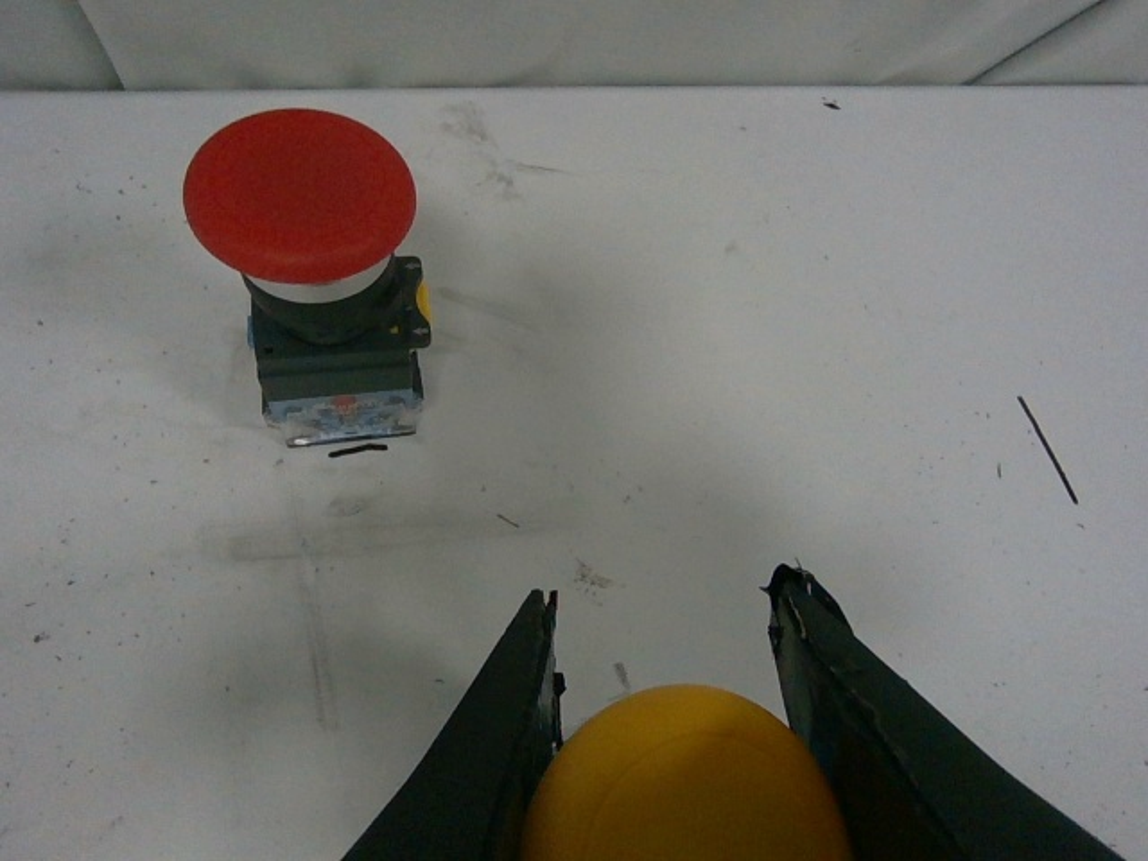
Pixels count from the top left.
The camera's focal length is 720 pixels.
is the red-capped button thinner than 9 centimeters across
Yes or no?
Yes.
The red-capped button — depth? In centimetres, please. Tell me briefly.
Its depth is about 12 centimeters.
